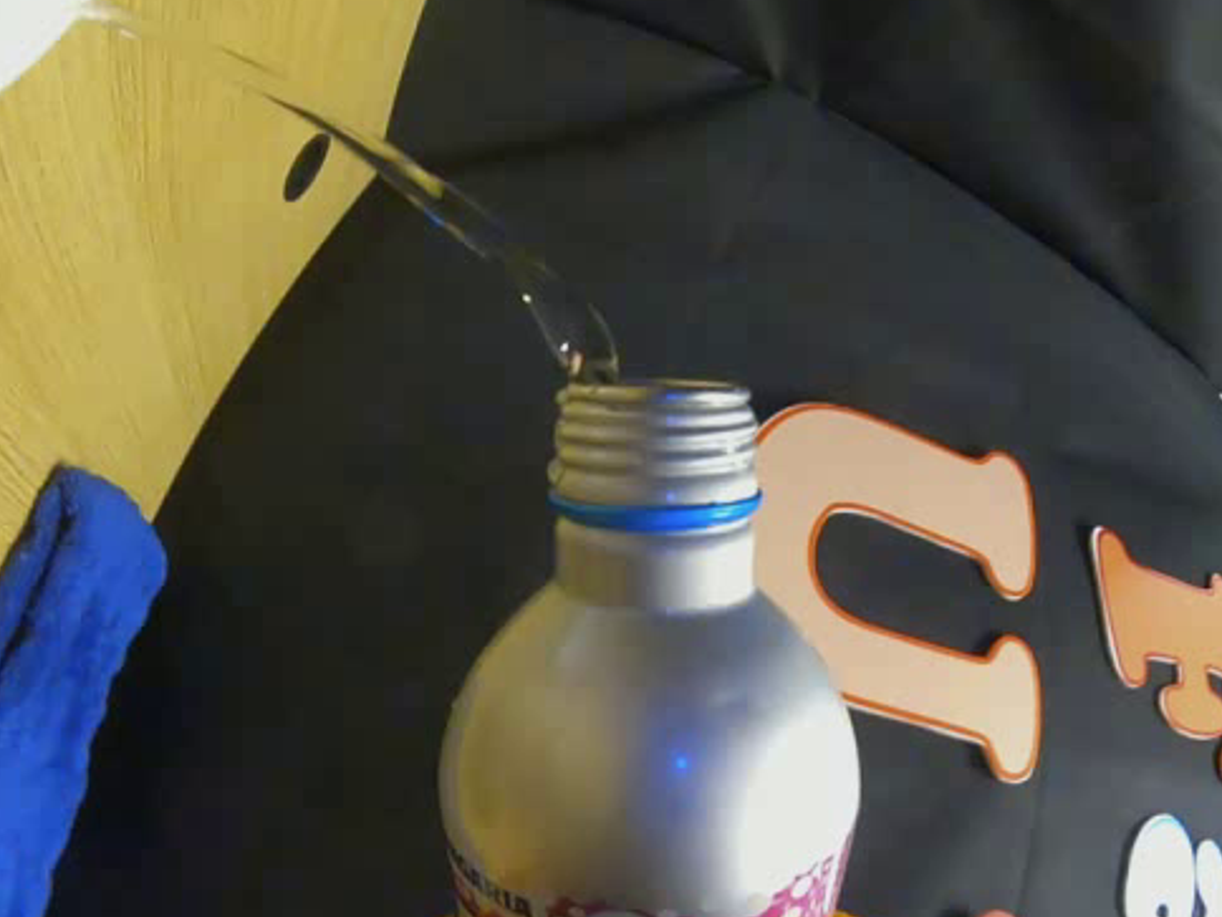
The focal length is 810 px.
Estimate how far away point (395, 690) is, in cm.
50.0
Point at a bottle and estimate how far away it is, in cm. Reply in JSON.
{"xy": [642, 769], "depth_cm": 9.2}
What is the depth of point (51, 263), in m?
0.249
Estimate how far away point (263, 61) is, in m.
0.324
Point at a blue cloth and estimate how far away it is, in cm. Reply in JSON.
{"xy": [82, 574], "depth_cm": 31.8}
